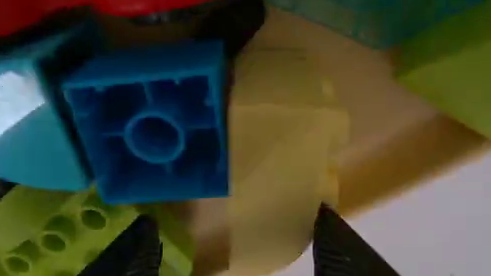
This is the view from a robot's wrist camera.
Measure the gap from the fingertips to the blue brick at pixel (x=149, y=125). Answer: about 34 millimeters
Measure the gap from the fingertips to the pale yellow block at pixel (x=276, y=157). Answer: about 26 millimeters
